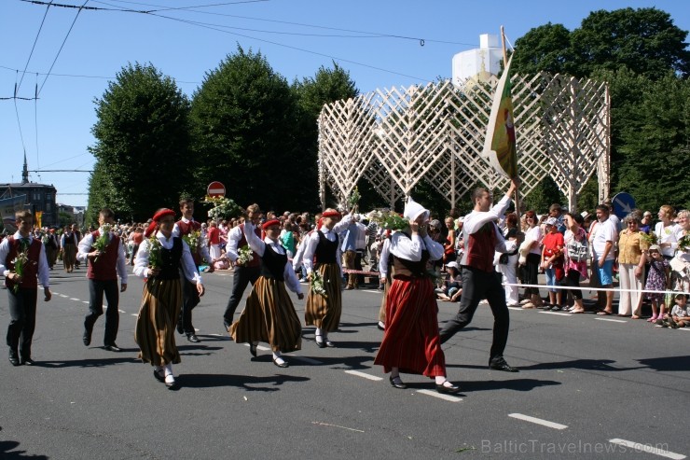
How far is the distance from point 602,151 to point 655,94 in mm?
9684

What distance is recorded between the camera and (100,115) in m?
35.0

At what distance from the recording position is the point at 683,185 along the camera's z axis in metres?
28.8

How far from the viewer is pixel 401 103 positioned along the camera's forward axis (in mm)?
24250

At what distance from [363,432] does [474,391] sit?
1.65 metres

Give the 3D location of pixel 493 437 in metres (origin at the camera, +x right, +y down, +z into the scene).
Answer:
(1.15, 1.59, 5.39)

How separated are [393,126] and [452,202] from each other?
3847 millimetres

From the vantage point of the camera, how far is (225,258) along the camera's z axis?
10633 mm

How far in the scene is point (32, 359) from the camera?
880 centimetres

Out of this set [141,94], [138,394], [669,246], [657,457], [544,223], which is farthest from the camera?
[141,94]

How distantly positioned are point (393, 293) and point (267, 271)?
190 centimetres

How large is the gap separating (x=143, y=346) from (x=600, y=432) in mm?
4484

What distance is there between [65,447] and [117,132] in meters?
30.8

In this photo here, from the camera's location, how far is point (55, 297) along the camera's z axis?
16703mm

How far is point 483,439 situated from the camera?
535 centimetres

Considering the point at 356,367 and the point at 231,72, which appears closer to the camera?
the point at 356,367

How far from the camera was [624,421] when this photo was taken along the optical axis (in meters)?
5.77

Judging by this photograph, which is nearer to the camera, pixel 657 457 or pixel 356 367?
pixel 657 457

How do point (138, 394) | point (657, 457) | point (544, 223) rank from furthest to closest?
point (544, 223) → point (138, 394) → point (657, 457)

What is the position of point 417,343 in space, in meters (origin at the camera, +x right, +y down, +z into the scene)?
(0.72, 1.13, 6.93)

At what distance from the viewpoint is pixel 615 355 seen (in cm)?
845

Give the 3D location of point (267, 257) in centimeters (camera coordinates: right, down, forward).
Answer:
(-92, 32, 830)
